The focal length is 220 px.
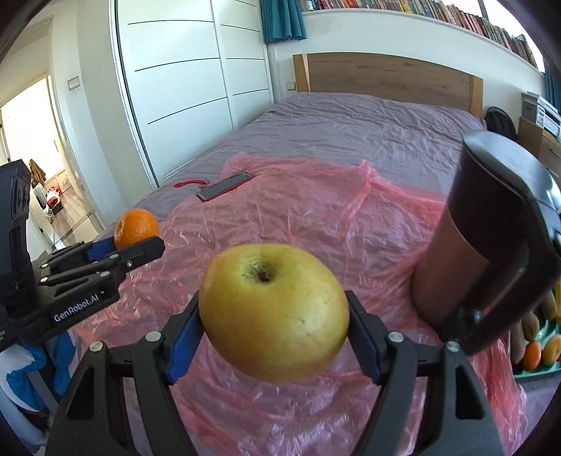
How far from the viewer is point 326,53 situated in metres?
1.17

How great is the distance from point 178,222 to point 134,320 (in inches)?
9.66

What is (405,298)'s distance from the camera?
0.26 meters

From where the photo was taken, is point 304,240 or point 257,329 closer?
point 257,329

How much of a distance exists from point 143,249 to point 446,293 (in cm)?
30.4

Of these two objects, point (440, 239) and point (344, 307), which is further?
point (440, 239)

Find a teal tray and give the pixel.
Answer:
(539, 371)

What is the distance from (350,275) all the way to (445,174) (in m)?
0.50

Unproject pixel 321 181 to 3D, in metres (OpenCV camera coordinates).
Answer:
(0.106, -0.119, 0.461)

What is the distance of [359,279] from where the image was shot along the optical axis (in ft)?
0.92

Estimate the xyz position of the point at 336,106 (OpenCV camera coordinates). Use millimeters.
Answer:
(377, -782, 1104)

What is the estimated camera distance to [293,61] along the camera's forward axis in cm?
135.5

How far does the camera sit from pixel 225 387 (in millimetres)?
195

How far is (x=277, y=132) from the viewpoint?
2.879 ft

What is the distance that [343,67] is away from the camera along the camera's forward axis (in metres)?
1.20

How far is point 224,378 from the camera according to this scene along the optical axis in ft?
0.67

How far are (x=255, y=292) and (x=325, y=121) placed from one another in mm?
1086

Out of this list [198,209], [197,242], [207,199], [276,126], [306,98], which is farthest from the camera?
[306,98]
